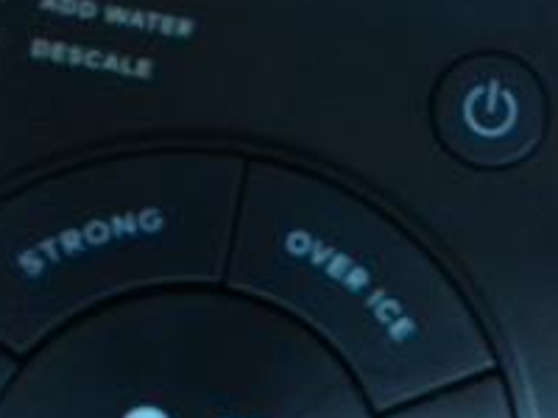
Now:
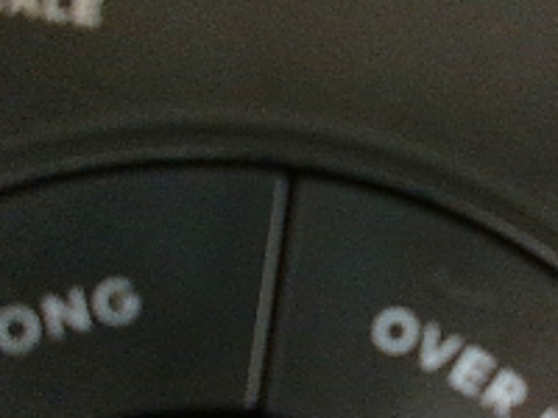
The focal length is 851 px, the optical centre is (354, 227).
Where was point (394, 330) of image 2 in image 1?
[298, 242]
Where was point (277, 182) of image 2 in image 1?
[239, 162]
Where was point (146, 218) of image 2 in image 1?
[168, 177]
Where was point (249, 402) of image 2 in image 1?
[218, 279]
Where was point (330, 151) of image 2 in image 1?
[268, 147]
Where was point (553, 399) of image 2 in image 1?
[383, 283]
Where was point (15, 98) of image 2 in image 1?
[102, 113]
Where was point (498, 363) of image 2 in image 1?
[353, 262]
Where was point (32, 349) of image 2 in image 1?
[104, 243]
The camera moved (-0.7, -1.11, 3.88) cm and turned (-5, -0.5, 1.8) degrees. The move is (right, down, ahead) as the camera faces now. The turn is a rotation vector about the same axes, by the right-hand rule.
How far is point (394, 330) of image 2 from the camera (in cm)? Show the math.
Same point in image 1: (298, 242)
Lens distortion: small
Without the rotation = (298, 242) rotated by (5, 0.5, -1.8) degrees = (305, 169)
Disparity in y = 169 − 330 = -161 px
Pixels from centre = 169 − 227 = -58 px
Depth = (focal length × move down − pixels from centre × move ahead) ÷ disparity = (851 × (-1.11) − (-58) × 3.88) ÷ (-161) = (-944.61 − (-225.04)) ÷ (-161) = -719.57 ÷ (-161) = 4.5 cm
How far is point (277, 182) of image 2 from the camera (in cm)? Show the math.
Same point in image 1: (239, 162)
Lens distortion: small
Without the rotation = (239, 162) rotated by (5, 0.5, -1.8) degrees = (242, 90)
Disparity in y = 90 − 182 = -92 px
Pixels from centre = 90 − 227 = -137 px
Depth = (focal length × move down − pixels from centre × move ahead) ÷ disparity = (851 × (-1.11) − (-137) × 3.88) ÷ (-92) = (-944.61 − (-531.56)) ÷ (-92) = -413.05 ÷ (-92) = 4.5 cm
